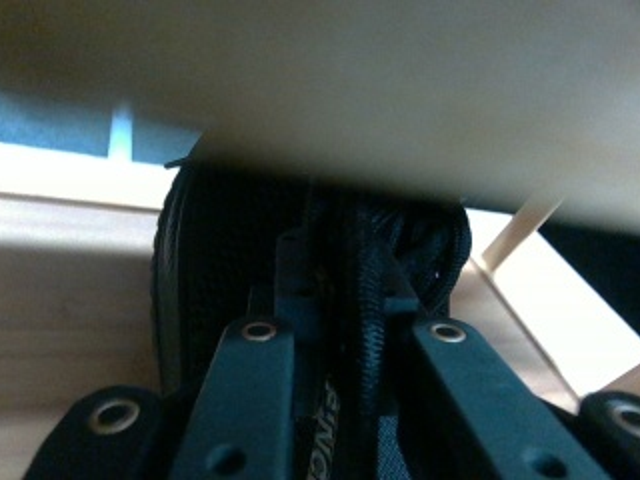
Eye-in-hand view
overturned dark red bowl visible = no
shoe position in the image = column 221, row 253
